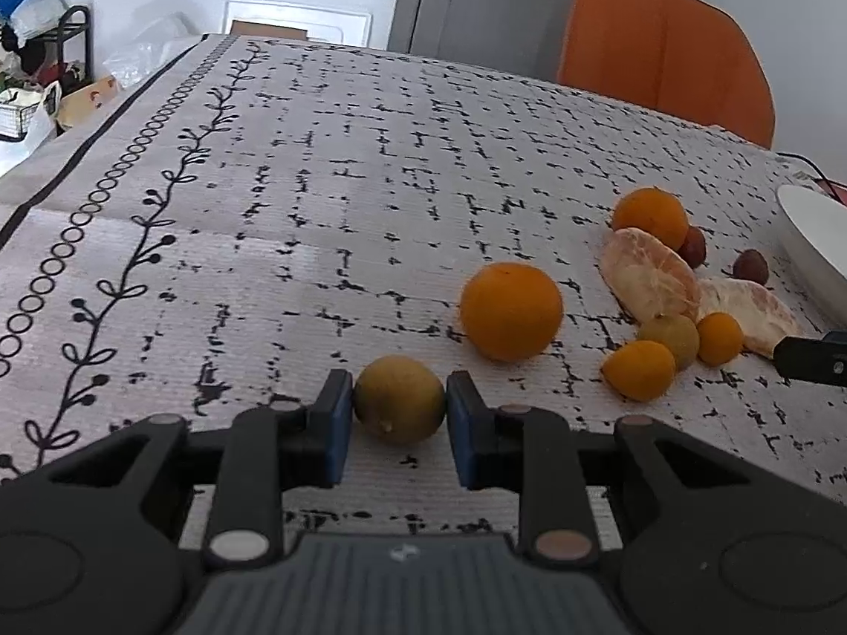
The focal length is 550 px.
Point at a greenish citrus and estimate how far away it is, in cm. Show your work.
Position in the image: (400, 400)
Edges: (359, 374), (438, 426)
Span in pixels = √((438 - 359)² + (426 - 374)²) = 95 px
Actual span ≈ 2.6 cm
Distance from the camera = focal length · actual span / span in pixels = 550 · 2.6 / 95 = 15.1 cm
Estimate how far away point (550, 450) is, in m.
0.086
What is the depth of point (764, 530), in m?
0.054
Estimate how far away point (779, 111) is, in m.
1.122
